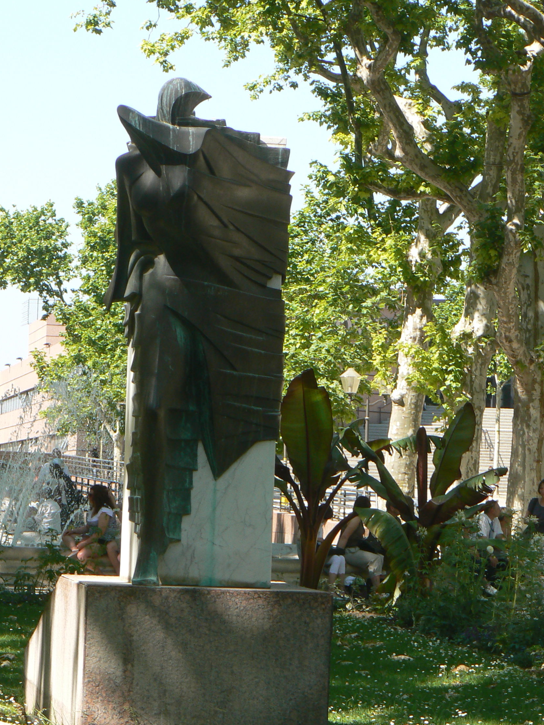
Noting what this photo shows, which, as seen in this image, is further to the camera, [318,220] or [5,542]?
[318,220]

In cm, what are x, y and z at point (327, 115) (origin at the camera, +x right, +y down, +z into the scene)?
(107, -472, 1980)

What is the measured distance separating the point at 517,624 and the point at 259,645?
486 cm

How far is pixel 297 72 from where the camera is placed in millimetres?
18676

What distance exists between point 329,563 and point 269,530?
775cm

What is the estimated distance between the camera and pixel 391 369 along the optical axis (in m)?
21.0

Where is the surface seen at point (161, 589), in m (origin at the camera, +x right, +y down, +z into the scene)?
(-0.57, 1.17, 5.26)

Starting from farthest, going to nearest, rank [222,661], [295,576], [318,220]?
1. [318,220]
2. [295,576]
3. [222,661]

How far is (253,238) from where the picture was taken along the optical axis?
18.9ft

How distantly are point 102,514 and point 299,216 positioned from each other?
67.0 feet

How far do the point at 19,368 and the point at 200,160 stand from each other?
73.6 meters

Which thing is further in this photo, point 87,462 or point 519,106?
point 87,462

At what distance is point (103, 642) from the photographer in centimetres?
516

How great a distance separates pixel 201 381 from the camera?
18.6ft

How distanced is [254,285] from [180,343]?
21.8 inches

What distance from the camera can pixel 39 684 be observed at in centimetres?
620

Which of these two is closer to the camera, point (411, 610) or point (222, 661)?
point (222, 661)

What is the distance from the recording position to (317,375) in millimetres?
23770

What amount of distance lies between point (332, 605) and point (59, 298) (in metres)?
39.9

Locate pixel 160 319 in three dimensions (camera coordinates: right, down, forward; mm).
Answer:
(-608, -233, 5604)

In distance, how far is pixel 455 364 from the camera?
18.1 meters

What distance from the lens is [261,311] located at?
5.81 m

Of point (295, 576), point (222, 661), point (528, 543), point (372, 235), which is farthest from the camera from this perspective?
point (372, 235)
